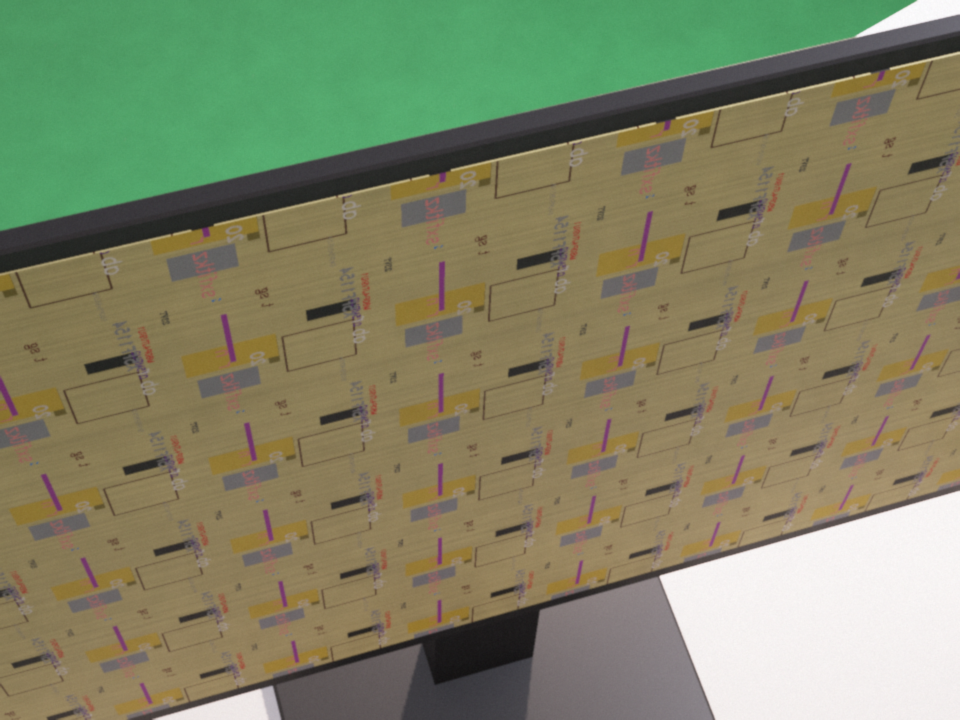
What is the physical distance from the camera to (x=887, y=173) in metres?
0.524

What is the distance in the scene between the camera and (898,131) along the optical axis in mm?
504

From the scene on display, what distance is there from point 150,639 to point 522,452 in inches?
7.01

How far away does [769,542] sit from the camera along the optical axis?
791 millimetres

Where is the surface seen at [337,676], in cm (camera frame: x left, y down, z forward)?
(7.6, 16.9, 85.1)

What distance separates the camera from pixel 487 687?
33.48 inches

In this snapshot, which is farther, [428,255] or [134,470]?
[134,470]

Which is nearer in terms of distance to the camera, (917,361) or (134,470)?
(134,470)

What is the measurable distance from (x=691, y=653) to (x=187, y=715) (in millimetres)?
273

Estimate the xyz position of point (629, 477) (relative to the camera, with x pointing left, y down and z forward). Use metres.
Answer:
(-0.063, 0.049, 0.670)

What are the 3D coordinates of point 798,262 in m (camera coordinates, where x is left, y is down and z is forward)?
(-0.111, -0.034, 0.557)

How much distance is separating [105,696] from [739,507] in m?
0.297

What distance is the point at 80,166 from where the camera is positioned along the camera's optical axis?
2066mm

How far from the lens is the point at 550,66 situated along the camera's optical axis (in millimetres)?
2171

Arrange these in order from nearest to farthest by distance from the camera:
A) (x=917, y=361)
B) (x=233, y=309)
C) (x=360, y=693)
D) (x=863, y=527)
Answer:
1. (x=233, y=309)
2. (x=917, y=361)
3. (x=360, y=693)
4. (x=863, y=527)

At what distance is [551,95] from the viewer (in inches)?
84.47

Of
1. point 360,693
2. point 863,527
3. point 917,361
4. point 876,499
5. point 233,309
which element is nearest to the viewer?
point 233,309

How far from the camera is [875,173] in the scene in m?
0.522

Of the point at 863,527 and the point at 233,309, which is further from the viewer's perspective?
the point at 863,527

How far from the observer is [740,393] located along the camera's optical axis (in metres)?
0.633

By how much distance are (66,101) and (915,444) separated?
1618mm

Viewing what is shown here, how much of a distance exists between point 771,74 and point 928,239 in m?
0.141

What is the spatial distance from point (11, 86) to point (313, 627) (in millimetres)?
1603
